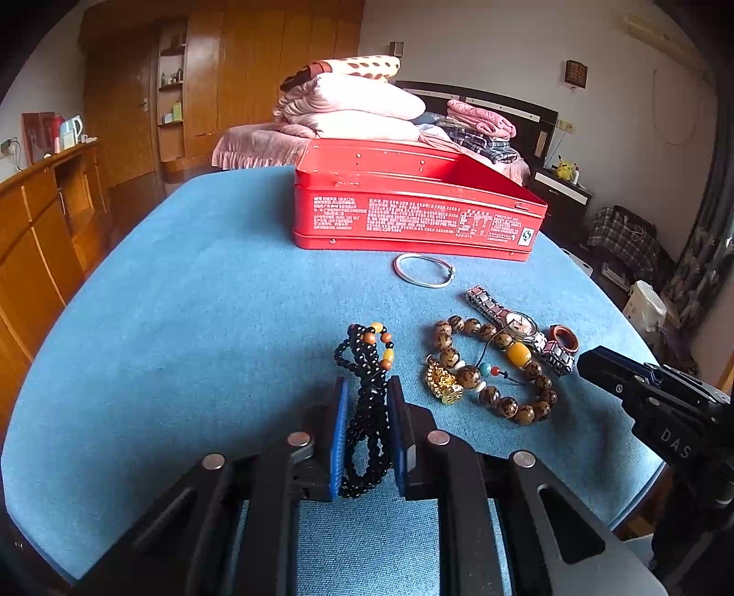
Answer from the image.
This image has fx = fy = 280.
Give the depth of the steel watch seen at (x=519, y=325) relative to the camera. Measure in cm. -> Roughly 17.7 centimetres.
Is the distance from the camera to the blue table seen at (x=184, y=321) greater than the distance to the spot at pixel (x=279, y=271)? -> No.
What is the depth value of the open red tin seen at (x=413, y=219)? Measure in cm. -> Roughly 22.9 centimetres.
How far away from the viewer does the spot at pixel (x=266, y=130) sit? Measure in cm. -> Roughly 131.9 centimetres.
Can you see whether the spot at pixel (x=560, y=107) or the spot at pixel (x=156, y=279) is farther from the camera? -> The spot at pixel (x=560, y=107).
